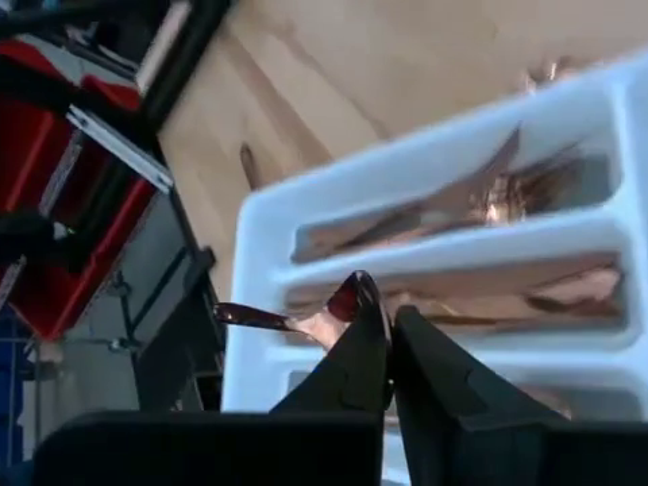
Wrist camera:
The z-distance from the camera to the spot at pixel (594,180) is 20.5cm.
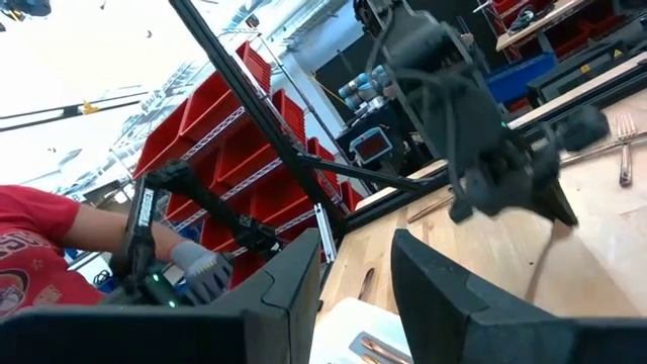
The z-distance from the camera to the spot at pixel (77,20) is 315.6cm.
